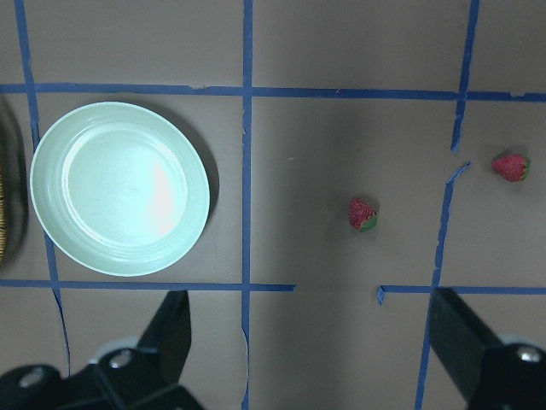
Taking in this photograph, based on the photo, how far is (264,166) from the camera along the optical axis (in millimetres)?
454

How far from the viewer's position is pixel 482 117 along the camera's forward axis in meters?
0.443

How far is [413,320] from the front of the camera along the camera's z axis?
1.675 ft

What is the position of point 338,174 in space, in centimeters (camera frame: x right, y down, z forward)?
(6.7, -3.3, 45.8)

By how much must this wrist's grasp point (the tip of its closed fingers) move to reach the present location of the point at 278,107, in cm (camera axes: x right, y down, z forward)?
(-1.3, -14.4, 27.8)

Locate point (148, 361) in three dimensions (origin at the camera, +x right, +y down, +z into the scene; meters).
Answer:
(-0.035, 0.042, 0.106)

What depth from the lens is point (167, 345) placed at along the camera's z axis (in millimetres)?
117

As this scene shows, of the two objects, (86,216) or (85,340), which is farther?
(85,340)

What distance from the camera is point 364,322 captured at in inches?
20.09

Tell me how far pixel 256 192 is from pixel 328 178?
0.085m

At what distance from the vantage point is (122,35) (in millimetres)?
416

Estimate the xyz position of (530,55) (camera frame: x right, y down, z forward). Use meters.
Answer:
(0.268, -0.158, 0.426)

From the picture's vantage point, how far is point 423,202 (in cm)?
46.8

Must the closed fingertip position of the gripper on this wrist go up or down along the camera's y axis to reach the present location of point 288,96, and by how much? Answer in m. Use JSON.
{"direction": "up", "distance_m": 0.155}

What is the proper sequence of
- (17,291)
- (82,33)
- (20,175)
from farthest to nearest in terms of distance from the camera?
(17,291) → (20,175) → (82,33)

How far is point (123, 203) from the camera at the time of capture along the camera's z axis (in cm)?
45.9

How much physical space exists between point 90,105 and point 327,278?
33.1cm

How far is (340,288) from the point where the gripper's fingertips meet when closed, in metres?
0.350

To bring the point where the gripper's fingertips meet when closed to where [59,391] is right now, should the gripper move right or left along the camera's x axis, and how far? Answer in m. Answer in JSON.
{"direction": "left", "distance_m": 0.064}

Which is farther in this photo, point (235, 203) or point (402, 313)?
point (402, 313)

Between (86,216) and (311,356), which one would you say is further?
(311,356)

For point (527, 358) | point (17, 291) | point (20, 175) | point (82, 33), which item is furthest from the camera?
point (17, 291)

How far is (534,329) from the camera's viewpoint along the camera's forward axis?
1.703 feet

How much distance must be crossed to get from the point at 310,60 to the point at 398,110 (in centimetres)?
11.2

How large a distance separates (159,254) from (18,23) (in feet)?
0.931

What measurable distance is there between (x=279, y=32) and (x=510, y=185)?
317 millimetres

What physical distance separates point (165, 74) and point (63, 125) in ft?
0.396
